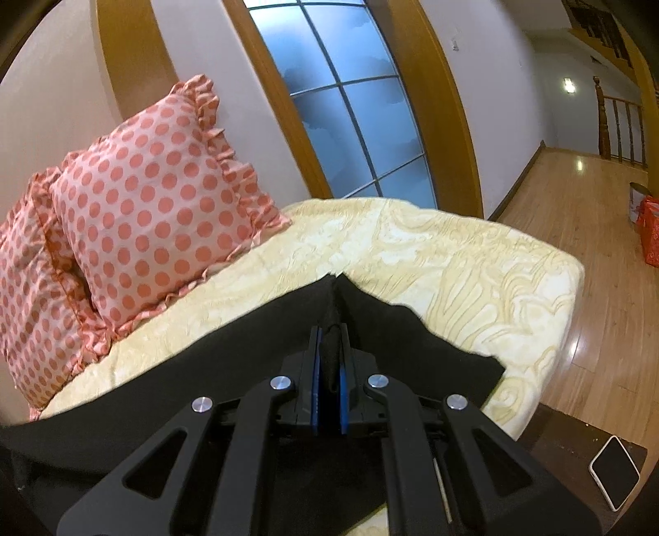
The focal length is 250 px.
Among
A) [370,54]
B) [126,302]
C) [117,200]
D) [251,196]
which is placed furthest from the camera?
[370,54]

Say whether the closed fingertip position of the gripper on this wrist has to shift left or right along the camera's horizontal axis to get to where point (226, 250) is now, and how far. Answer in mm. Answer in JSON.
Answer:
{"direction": "left", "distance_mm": 177}

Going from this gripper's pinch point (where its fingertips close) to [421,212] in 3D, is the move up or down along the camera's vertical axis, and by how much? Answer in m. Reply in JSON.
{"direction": "up", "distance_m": 0.100}

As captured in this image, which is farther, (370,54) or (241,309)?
(370,54)

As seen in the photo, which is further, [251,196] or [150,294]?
[251,196]

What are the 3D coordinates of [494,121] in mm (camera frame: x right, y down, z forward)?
(1155, -1012, 1270)

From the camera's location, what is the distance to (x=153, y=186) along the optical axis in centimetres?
34.1

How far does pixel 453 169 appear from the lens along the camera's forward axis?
49.76 inches

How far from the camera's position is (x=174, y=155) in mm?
354

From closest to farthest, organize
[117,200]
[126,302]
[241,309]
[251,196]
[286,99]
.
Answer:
1. [241,309]
2. [117,200]
3. [126,302]
4. [251,196]
5. [286,99]

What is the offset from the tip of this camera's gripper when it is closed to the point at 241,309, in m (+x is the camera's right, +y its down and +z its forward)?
(-0.097, 0.010, 0.138)

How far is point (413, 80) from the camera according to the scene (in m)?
1.075

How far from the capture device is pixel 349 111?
1024mm

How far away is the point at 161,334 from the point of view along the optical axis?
0.968 ft

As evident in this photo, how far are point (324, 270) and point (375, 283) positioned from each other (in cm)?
6.9

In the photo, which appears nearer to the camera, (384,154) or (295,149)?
(295,149)

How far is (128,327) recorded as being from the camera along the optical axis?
0.346 meters

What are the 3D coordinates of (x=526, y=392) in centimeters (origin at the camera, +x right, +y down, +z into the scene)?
(10.6, 6.7, 9.3)

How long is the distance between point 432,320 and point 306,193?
58.7 cm

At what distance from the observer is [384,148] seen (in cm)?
119.0

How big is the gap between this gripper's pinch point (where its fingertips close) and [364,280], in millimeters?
110

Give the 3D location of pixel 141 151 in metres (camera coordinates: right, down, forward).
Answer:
(-0.331, -0.206, 0.326)

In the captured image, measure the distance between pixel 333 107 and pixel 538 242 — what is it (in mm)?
1076

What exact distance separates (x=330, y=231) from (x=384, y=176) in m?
1.022

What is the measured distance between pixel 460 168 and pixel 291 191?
1.077 meters

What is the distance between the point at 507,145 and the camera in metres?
1.459

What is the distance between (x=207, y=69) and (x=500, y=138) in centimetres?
186.9
